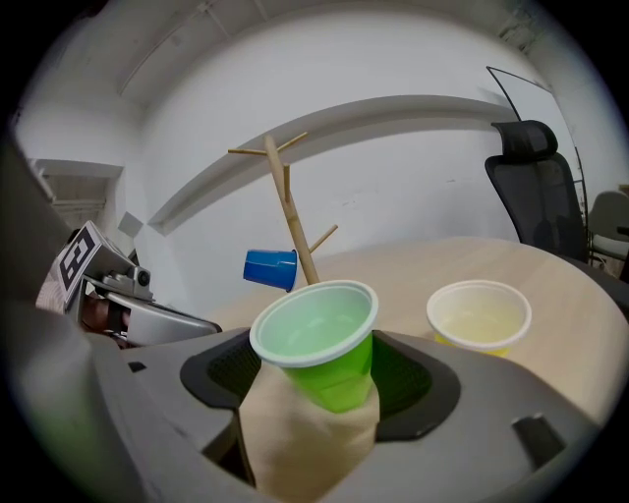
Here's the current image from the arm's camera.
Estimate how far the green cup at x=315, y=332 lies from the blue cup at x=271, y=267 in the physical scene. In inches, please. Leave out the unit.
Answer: 4.9
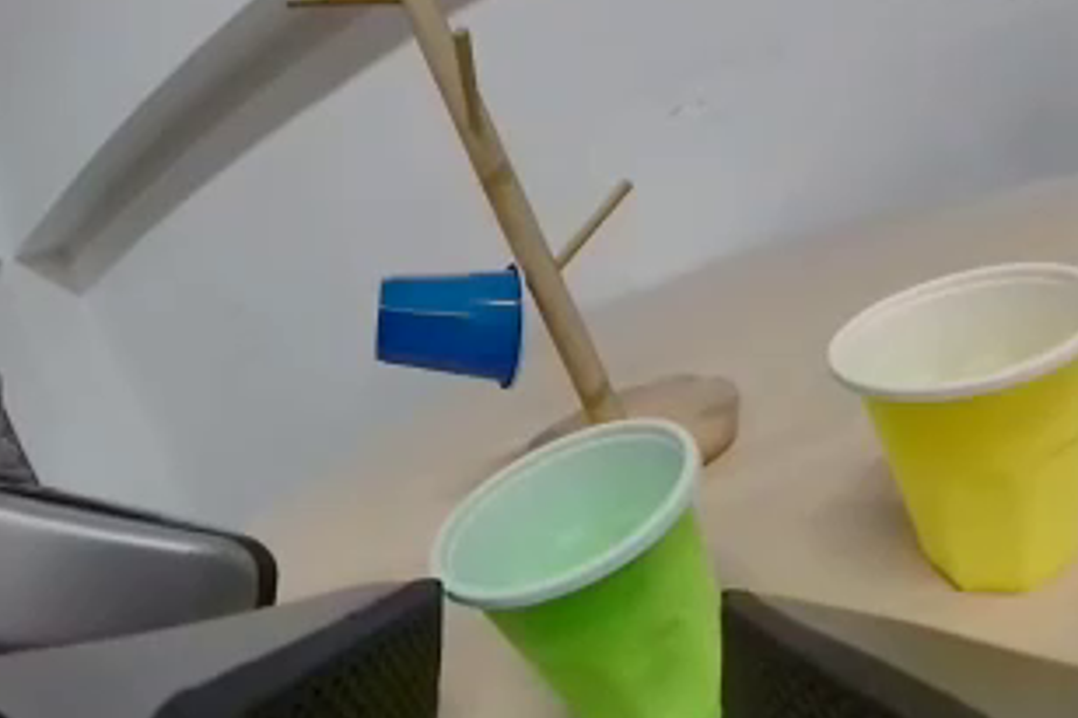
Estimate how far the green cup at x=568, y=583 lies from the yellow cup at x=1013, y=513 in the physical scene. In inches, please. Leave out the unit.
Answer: 4.4
